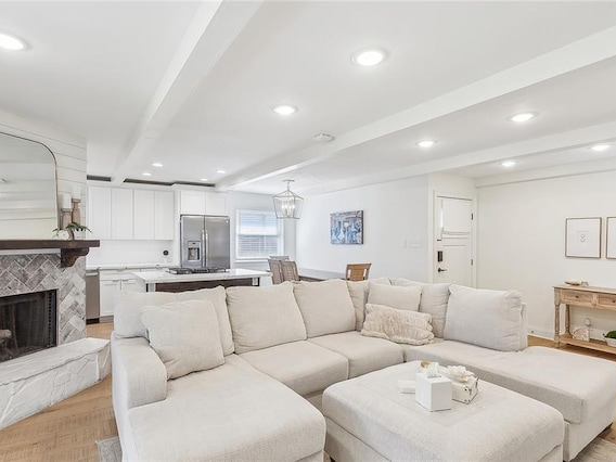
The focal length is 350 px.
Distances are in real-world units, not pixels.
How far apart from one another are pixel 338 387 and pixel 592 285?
14.0 ft

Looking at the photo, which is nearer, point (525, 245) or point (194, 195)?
point (525, 245)

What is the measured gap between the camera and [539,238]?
516 cm

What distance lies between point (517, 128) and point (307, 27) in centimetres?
251

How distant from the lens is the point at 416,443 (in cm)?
159

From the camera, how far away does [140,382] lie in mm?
1781

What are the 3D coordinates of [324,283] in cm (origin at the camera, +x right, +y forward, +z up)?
(16, 344, -51)

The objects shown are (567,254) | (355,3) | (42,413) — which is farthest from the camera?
(567,254)

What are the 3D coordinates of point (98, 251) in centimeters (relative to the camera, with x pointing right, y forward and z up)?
(-363, 599, -35)

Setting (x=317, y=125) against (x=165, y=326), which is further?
(x=317, y=125)

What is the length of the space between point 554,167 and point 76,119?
570 centimetres

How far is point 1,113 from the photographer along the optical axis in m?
2.90

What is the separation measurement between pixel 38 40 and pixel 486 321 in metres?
3.51

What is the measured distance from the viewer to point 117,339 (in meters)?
2.38

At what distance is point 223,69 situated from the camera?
2.21 m

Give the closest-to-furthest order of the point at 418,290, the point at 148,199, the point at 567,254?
the point at 418,290
the point at 567,254
the point at 148,199

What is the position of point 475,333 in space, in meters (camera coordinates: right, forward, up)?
(1.34, 2.91, -0.82)

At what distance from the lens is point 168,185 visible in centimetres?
647

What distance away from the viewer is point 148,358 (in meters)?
1.98

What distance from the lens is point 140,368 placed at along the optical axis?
6.06 feet

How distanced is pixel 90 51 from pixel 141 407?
196 cm

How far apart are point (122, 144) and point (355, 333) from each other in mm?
3214

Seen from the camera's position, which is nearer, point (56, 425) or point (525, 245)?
point (56, 425)
